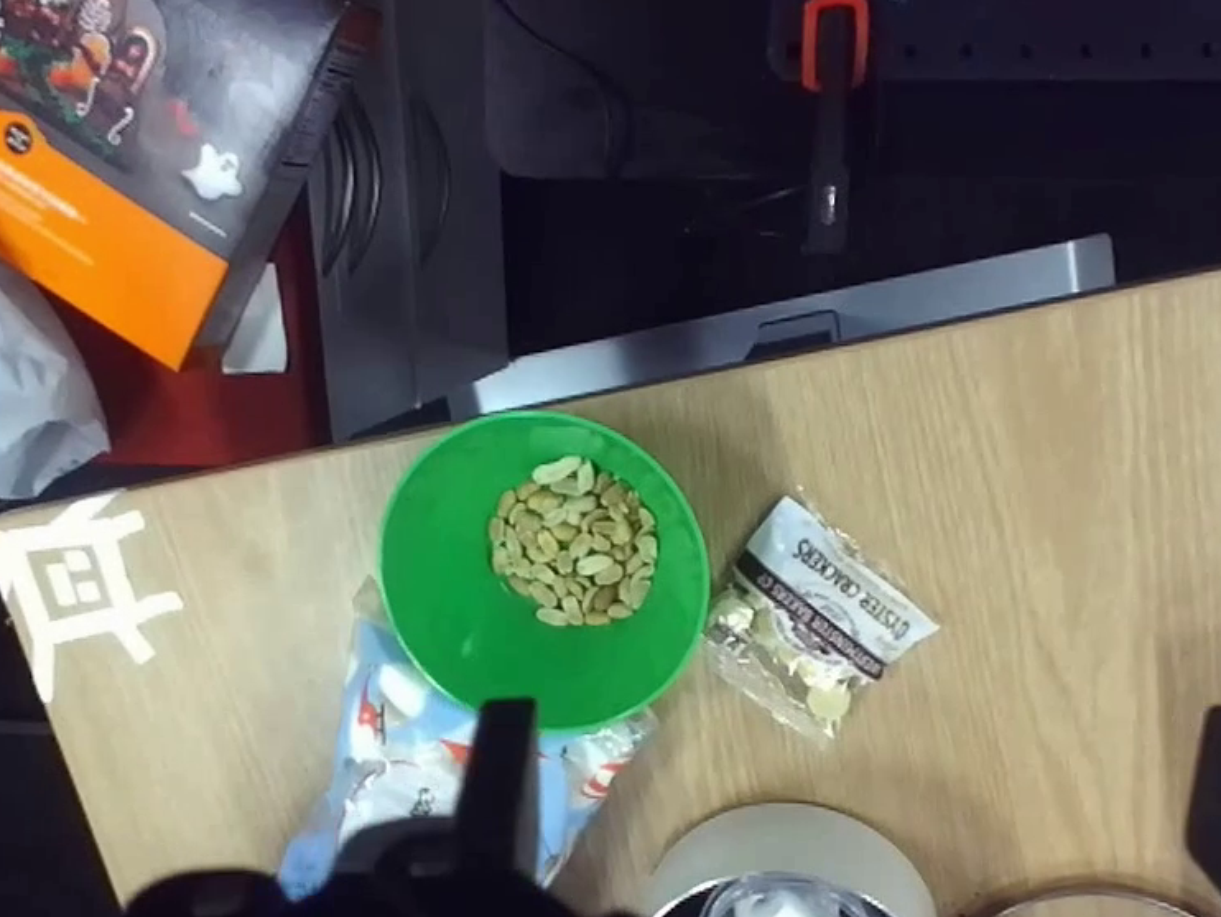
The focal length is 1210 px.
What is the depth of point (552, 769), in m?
0.604
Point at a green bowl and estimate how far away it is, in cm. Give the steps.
Position in the image: (594, 672)
Edge pixels: (386, 518), (704, 618)
Size in pixels = √((704 - 386)² + (618 - 518)²) = 333 px
Real size ≈ 15.8 cm
Depth = focal length · real size / size in pixels = 1210 · 15.8 / 333 = 57.4 cm
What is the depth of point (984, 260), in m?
1.246
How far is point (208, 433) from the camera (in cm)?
83.6
